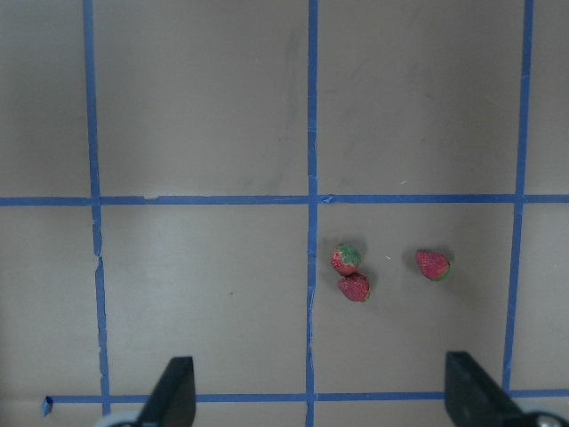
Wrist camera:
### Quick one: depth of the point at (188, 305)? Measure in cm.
47.7 centimeters from the camera.

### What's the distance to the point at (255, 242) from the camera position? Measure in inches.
It's about 18.5 inches away.

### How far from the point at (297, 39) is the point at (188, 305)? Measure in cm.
Around 32.1 centimeters.

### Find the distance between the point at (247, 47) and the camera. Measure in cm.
It's roughly 44.4 centimeters from the lens.

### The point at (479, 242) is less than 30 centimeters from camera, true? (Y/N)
N.

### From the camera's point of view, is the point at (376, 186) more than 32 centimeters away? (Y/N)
Y.

